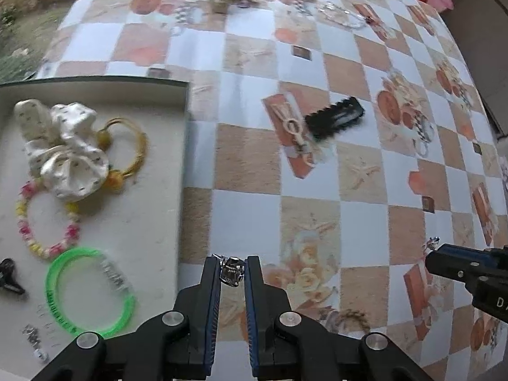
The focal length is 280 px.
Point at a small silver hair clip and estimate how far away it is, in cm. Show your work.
Pixel: (230, 271)
Edges: (227, 285), (230, 256)
Span in pixels = √((230 - 227)² + (285 - 256)²) = 29 px
Real span ≈ 1.4 cm
Depth = focal length · real span / span in pixels = 280 · 1.4 / 29 = 13.5 cm
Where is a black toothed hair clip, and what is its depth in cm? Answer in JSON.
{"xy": [334, 116], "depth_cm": 28.4}
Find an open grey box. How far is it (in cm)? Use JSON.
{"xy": [82, 82], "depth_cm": 21.7}
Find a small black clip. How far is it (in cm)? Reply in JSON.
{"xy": [5, 278], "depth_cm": 17.3}
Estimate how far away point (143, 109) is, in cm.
24.9
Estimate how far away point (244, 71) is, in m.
0.287
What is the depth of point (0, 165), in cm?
20.8
